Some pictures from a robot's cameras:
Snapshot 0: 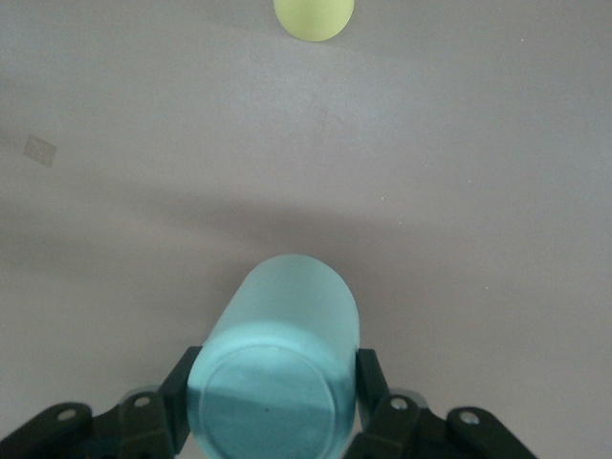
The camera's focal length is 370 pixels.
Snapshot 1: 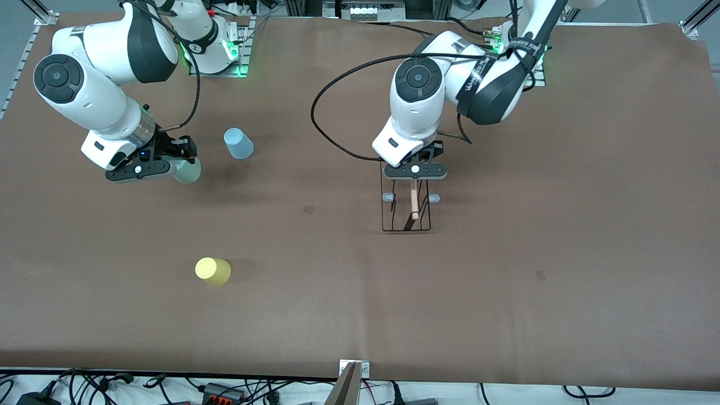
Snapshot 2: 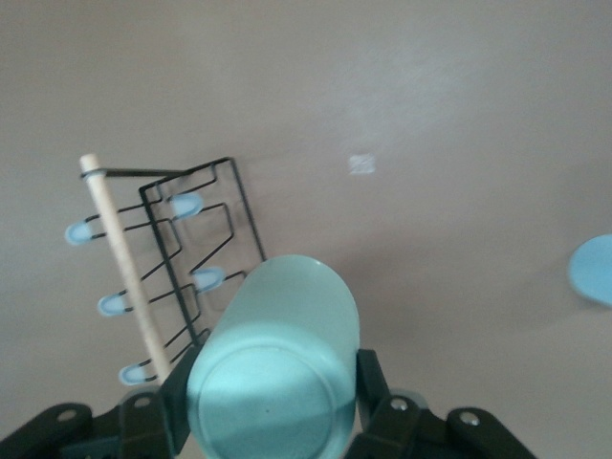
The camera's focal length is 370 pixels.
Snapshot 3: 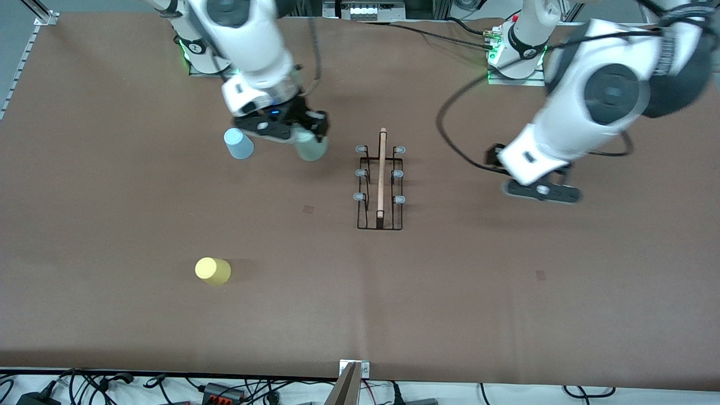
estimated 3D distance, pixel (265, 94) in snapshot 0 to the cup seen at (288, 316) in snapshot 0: 289 millimeters.
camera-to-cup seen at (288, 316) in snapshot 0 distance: 128 millimeters.
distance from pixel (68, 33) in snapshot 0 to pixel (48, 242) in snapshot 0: 212 millimeters.
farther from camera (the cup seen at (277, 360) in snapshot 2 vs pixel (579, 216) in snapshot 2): Pixel (579, 216) in snapshot 2.
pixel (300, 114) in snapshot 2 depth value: 439 millimeters.
